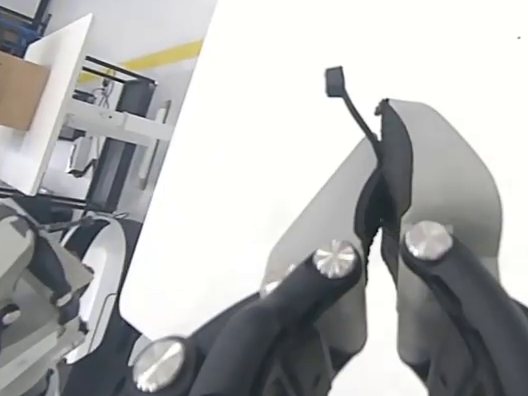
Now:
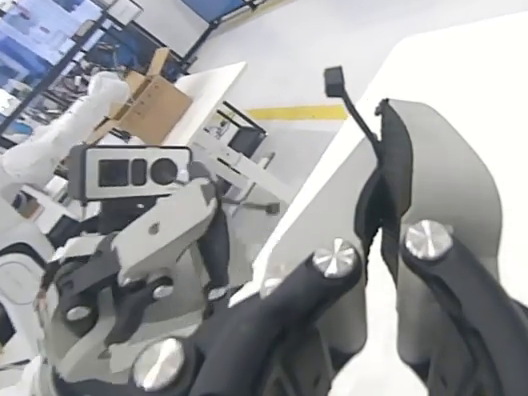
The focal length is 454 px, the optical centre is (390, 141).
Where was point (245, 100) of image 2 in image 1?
[119, 52]
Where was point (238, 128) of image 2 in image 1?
[123, 84]
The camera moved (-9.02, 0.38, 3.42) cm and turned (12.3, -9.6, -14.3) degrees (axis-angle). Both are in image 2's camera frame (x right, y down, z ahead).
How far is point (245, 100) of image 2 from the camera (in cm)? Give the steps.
In image 1: (119, 52)
Lens distortion: too large to triangulate
Depth ≈ 320.5 cm
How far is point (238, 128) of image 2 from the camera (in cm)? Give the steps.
In image 1: (123, 84)
Lens distortion: too large to triangulate
Depth ≈ 256.9 cm
